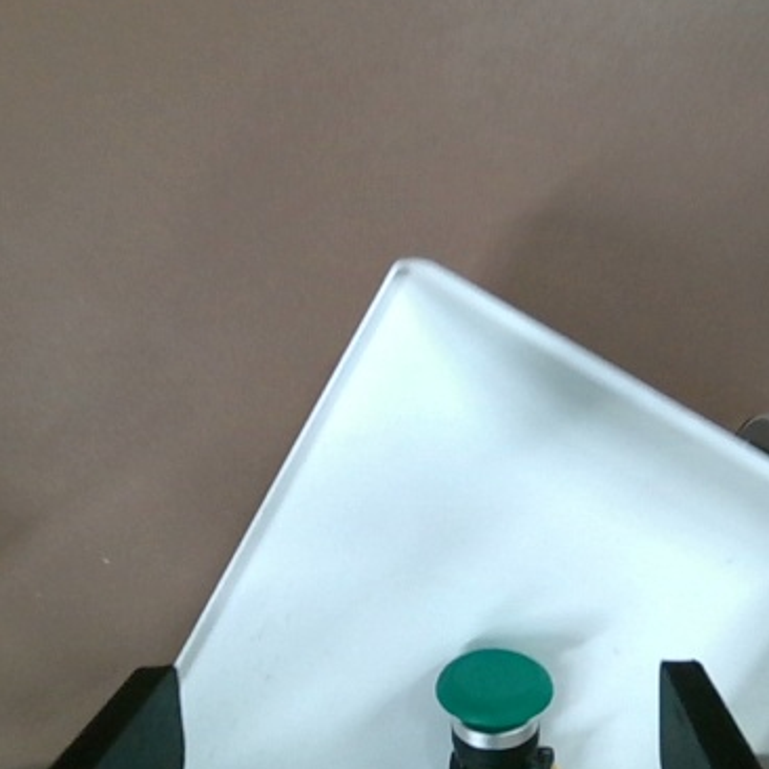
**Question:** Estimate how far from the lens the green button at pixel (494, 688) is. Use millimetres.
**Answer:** The depth is 272 mm.

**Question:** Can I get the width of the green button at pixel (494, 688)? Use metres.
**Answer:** 0.039 m, roughly.

